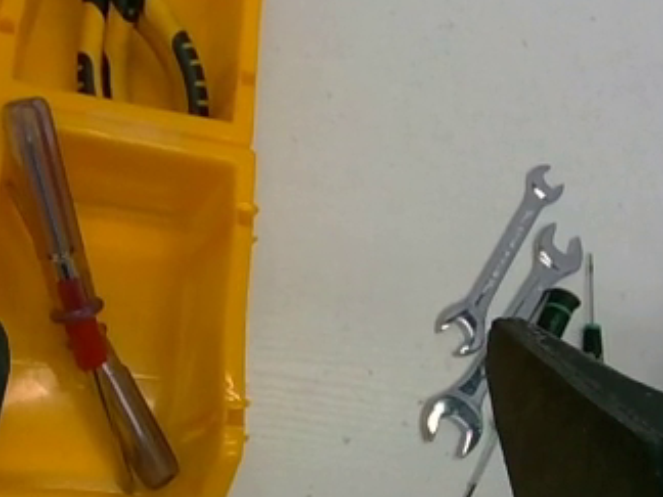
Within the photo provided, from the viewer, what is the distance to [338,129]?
0.479 meters

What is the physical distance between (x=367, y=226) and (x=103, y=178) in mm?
162

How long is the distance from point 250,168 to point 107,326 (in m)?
0.108

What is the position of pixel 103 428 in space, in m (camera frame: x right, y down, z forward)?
(-0.108, 0.085, 0.372)

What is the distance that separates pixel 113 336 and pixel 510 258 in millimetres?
246

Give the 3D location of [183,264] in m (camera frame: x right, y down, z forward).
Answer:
(-0.077, 0.008, 0.409)

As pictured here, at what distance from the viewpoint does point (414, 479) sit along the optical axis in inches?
17.01

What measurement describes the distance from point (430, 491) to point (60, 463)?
19.5 centimetres

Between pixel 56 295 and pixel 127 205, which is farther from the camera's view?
pixel 127 205

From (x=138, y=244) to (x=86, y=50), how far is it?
0.335 feet

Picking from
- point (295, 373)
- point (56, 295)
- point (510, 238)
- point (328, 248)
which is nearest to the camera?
point (56, 295)

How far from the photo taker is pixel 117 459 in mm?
370

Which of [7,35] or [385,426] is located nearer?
[7,35]

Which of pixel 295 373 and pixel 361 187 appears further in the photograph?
pixel 361 187

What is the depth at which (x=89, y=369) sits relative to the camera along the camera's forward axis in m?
0.342

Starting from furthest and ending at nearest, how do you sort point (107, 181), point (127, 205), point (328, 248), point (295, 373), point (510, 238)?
point (510, 238) > point (328, 248) > point (295, 373) > point (127, 205) > point (107, 181)

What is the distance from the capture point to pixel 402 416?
0.440 m

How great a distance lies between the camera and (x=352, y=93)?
49.1cm

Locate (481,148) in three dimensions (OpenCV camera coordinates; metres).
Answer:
(0.095, -0.064, 0.518)

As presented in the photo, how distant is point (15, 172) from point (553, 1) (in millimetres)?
420

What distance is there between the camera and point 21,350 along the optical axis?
0.367 meters

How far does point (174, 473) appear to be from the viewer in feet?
1.192

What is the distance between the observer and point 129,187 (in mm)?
378
